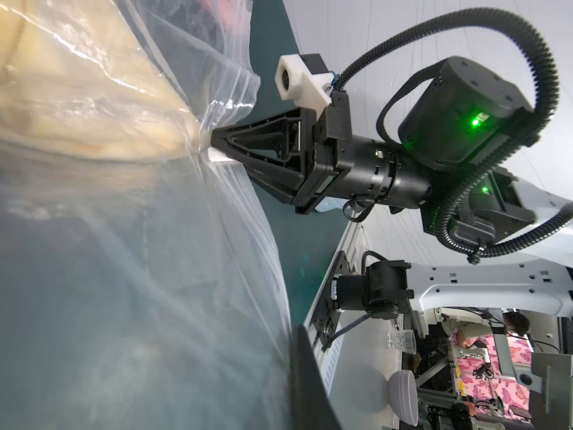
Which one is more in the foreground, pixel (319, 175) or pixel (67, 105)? Pixel (67, 105)
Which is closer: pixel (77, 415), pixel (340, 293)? Pixel (77, 415)
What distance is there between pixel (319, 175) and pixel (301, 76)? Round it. 10 centimeters
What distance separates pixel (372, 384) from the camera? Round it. 59 centimeters
